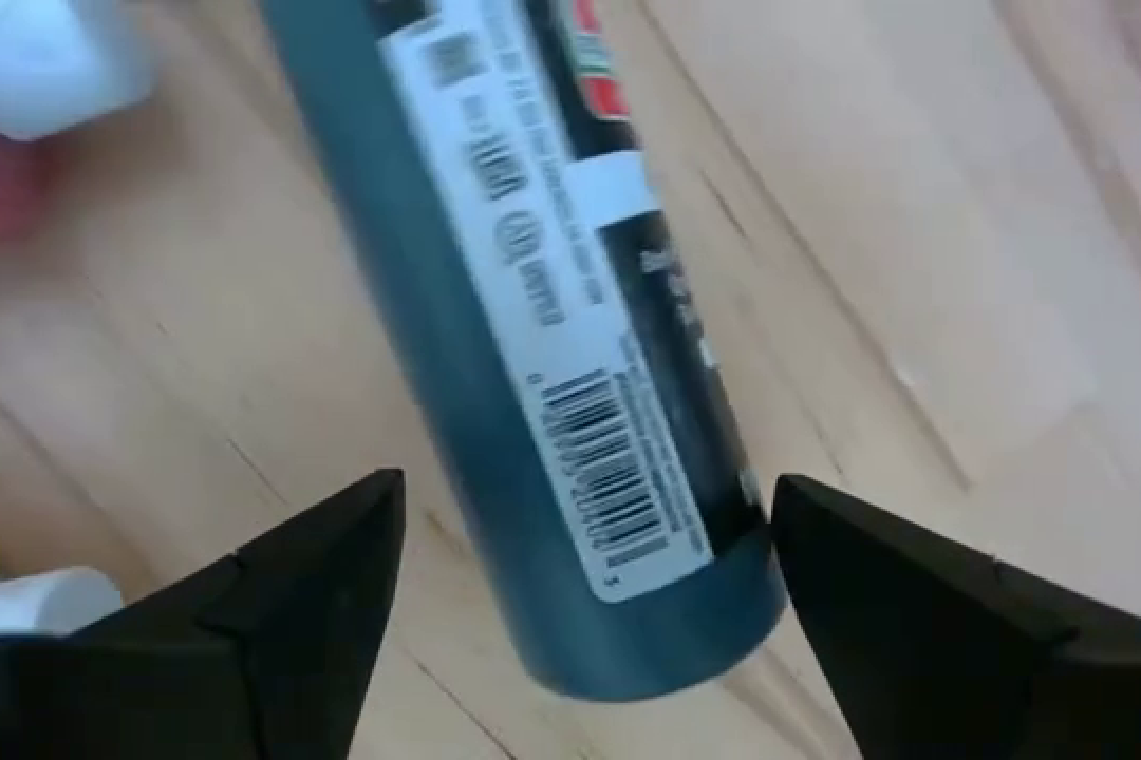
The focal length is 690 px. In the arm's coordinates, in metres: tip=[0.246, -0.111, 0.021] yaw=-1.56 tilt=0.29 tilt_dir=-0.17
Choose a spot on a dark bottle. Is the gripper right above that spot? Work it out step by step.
Dark bottle: at (527, 336)
Spot straight below the gripper: (593, 500)
Offset right in the picture ≈ -0.012 m
Offset up in the picture ≈ 0.025 m
Picture right, in the arm's axes = (cos(yaw), sin(yaw)) = (cos(-1.56), sin(-1.56)) = (0.011, -1.000)
Picture up, in the arm's axes = (-sin(yaw), cos(yaw)) = (1.000, 0.011)
Move = offset right × picture right + offset up × picture up = -0.012 × (0.011, -1.000) + 0.025 × (1.000, 0.011) = (0.025, 0.012) m
Target = tip + move = (0.246, -0.111) + (0.025, 0.012) = (0.271, -0.099) m
Length of the move = √(0.025² + 0.012²) = 0.028 m
Lined up (within 0.02 m)? 0.028 ≥ 0.02, so no
